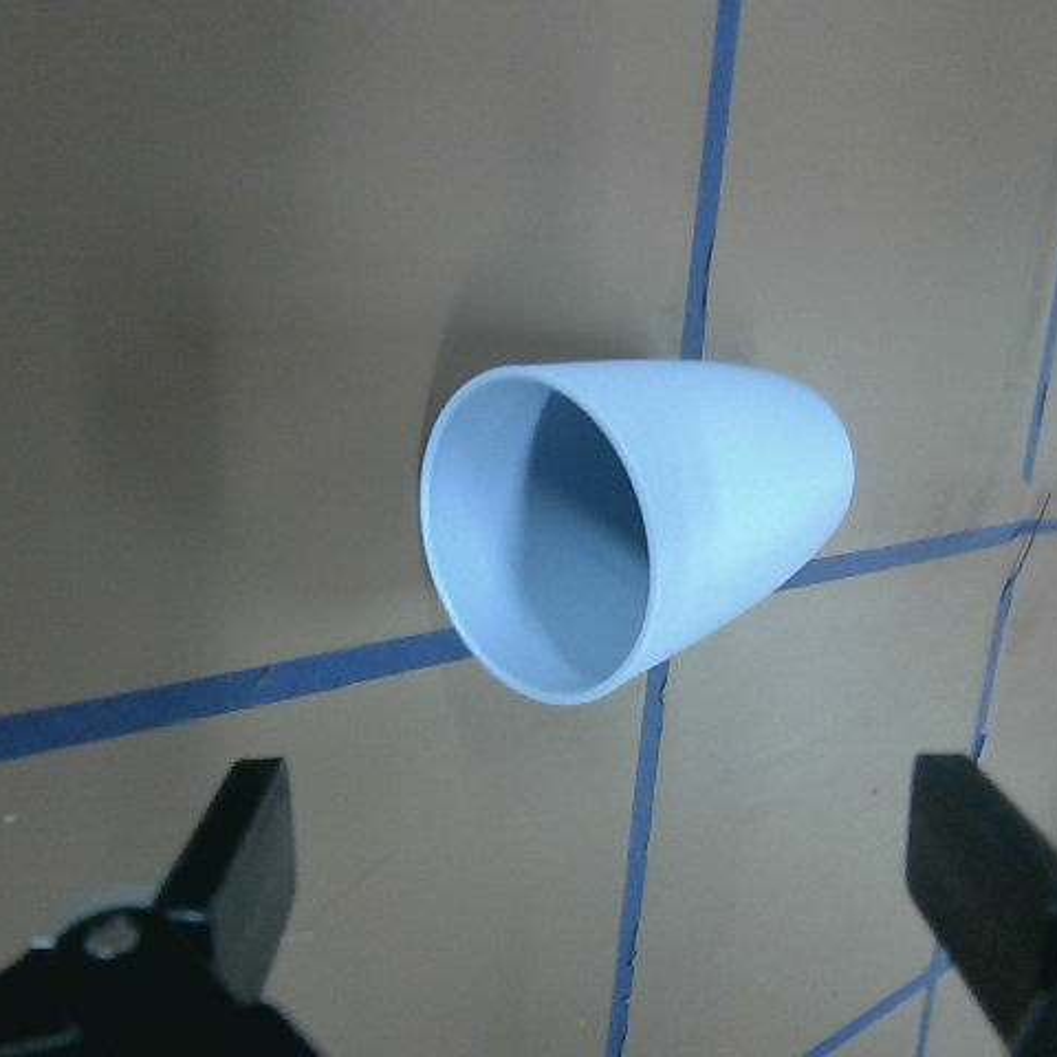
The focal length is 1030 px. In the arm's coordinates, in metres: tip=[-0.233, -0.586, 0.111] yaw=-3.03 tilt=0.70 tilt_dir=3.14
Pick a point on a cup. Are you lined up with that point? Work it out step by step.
Cup: at (641, 463)
Where the gripper would land if lowered straight down: (270, 586)
Gap right in the picture ≈ 0.053 m
Gap up in the picture ≈ 0.033 m
Picture right, in the arm's axes = (cos(yaw), sin(yaw)) = (cos(-3.03), sin(-3.03)) = (-0.994, -0.111)
Picture up, in the arm's axes = (-sin(yaw), cos(yaw)) = (0.111, -0.994)
Move = gap right · picture right + gap up · picture up = 0.053 · (-0.994, -0.111) + 0.033 · (0.111, -0.994) = (-0.049, -0.039) m
New position = tip + move = (-0.233, -0.586) + (-0.049, -0.039) = (-0.282, -0.625) m
Length of the move = √((-0.049)² + (-0.039)²) = 0.063 m
Lined up (within 0.02 m)? 0.063 ≥ 0.02, so no
